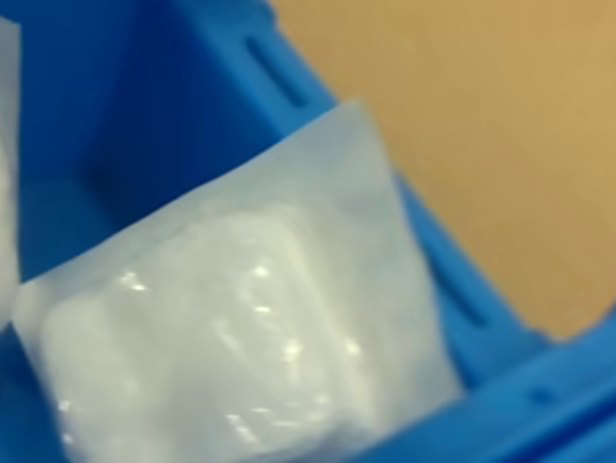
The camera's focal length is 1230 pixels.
Q1. How far is it from the spot at (497, 230) over to the white sealed packet at (226, 354)? It may not be in the frame, in which case answer "not visible".
A1. around 0.113 m

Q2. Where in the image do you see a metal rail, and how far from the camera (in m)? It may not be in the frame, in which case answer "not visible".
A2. not visible

